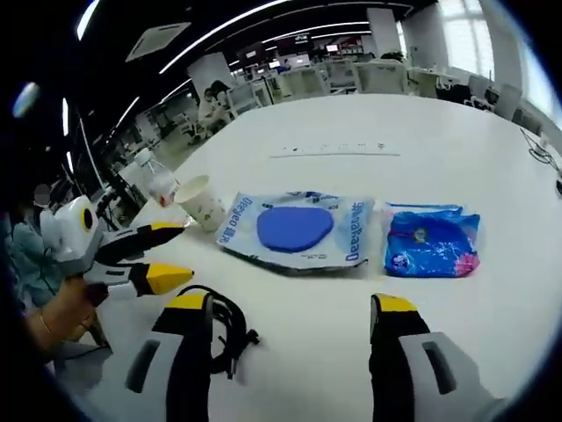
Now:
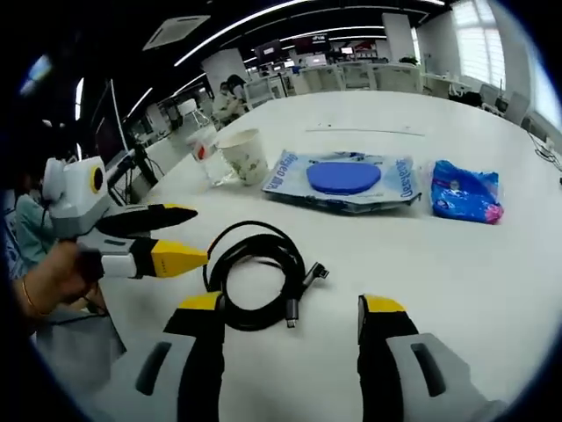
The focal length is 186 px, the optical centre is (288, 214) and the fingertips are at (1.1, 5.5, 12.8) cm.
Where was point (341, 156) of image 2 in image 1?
[295, 198]
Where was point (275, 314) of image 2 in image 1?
[223, 365]
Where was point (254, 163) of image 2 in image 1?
[207, 213]
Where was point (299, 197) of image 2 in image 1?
[245, 256]
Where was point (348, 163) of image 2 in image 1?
[300, 209]
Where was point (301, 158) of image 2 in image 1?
[255, 202]
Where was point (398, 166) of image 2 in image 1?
[353, 213]
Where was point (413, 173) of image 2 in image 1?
[369, 223]
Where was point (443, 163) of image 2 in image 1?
[403, 214]
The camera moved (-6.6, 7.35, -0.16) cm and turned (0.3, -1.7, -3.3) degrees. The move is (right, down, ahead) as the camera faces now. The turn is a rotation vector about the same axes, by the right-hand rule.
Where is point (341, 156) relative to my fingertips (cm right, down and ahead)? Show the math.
Match in image 1: (295, 198)
Lens distortion: too large to triangulate
Estimated depth ~ 29.5 cm
Right of the camera ~ 8.9 cm
Down from the camera ~ -9.7 cm
Offset = (right, down, depth) - fingertips = (8.9, -9.7, 29.5) - (1.1, 5.5, 12.8) = (7.8, -15.2, 16.7) cm
Between the fingers? no
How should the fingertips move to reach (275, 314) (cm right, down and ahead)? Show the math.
Match in image 1: (223, 365)
Lens distortion: too large to triangulate
Estimated depth ~ 14.5 cm
Right of the camera ~ -1.2 cm
Down from the camera ~ 8.7 cm
Offset = (right, down, depth) - fingertips = (-1.2, 8.7, 14.5) - (1.1, 5.5, 12.8) = (-2.3, 3.2, 1.7) cm
Between the fingers? no
